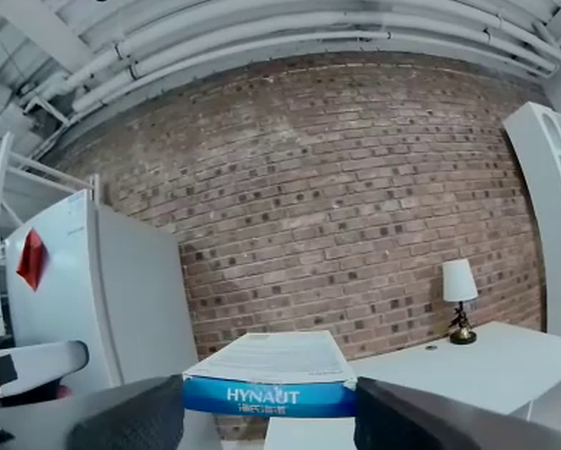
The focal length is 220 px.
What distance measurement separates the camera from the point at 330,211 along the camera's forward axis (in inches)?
41.96

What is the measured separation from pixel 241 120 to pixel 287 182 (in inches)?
18.56

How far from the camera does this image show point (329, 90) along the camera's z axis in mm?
1232

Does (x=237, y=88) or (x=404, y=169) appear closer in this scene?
(x=404, y=169)

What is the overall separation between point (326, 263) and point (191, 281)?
684 millimetres

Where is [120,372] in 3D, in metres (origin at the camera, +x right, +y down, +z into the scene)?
(-0.429, 0.376, 0.406)

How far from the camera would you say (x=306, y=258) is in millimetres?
1020

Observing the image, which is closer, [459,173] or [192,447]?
[192,447]

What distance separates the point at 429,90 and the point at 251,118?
1185 millimetres

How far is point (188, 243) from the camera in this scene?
1.062 metres

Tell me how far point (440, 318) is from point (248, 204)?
1.162 meters

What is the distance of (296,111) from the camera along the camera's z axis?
1202 mm

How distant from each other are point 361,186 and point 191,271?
96.8 cm

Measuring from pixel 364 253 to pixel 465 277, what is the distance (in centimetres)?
49.4

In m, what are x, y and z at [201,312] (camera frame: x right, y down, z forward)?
(-0.400, 0.429, 0.983)

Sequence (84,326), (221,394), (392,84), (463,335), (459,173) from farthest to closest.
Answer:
(392,84), (459,173), (463,335), (84,326), (221,394)

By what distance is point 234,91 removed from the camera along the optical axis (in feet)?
4.135

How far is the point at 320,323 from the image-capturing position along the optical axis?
94.9 centimetres

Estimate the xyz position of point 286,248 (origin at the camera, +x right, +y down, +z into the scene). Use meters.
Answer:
(0.028, 0.113, 1.034)

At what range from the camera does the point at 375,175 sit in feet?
3.610

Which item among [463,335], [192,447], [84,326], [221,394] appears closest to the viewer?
[221,394]

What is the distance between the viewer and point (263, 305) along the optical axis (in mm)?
980

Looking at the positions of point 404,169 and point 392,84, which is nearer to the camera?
point 404,169
